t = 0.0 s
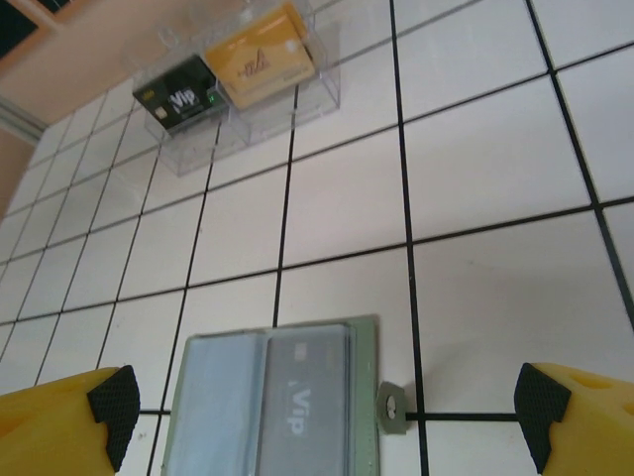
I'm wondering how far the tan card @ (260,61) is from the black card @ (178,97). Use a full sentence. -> The straight-line distance between the black card @ (178,97) and the tan card @ (260,61) is 9.4 centimetres.
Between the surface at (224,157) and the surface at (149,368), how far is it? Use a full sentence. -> The surface at (149,368) and the surface at (224,157) sit about 20.7 centimetres from each other.
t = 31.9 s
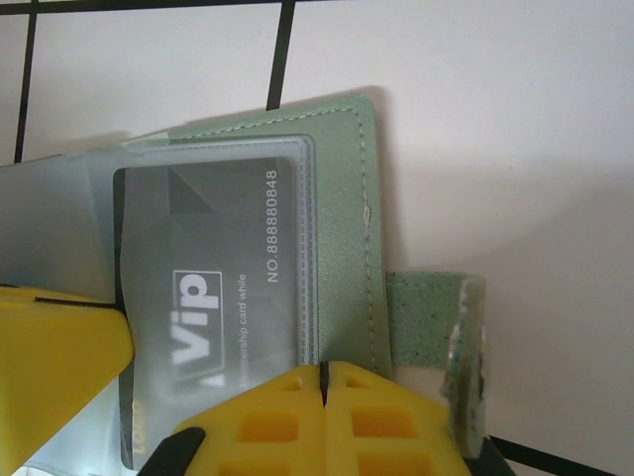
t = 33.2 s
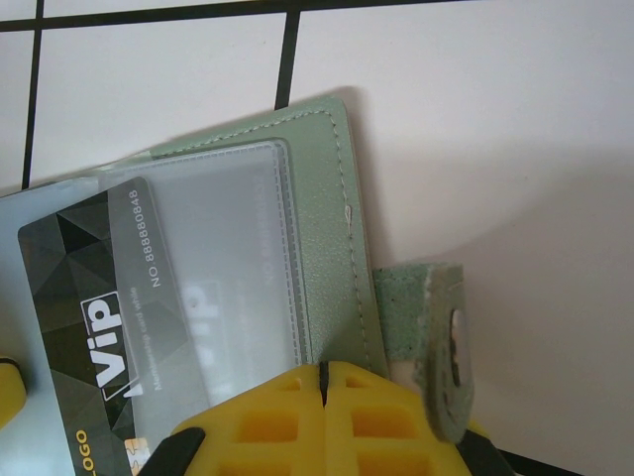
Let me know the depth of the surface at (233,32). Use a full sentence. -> From the lens, the surface at (233,32) is about 10.7 centimetres away.
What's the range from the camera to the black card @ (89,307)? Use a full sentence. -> The black card @ (89,307) appears at a camera distance of 11.4 centimetres.
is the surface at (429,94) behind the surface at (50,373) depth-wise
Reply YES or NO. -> NO.
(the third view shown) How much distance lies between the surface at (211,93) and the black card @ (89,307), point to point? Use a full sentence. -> The surface at (211,93) and the black card @ (89,307) are 7.2 centimetres apart.
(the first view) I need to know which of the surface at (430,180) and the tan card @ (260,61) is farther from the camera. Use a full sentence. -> Looking at the surface at (430,180) and the tan card @ (260,61), the one further back is the tan card @ (260,61).
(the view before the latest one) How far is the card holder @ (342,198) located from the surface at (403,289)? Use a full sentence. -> The surface at (403,289) lies at a distance from the card holder @ (342,198) of about 2.5 centimetres.
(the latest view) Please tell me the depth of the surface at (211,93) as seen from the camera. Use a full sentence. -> The surface at (211,93) is at a depth of 11.0 centimetres.
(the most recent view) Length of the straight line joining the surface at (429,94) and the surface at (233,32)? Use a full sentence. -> The surface at (429,94) and the surface at (233,32) are 5.7 centimetres apart.
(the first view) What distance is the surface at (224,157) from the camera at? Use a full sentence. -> The z-distance from the camera to the surface at (224,157) is 39.2 centimetres.
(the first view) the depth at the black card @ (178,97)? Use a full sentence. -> The black card @ (178,97) lies at roughly 37.6 centimetres from the camera.
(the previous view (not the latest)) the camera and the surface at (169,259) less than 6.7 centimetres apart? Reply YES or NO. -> NO.
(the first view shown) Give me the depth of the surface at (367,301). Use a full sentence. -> In camera coordinates, the surface at (367,301) has a depth of 24.4 centimetres.
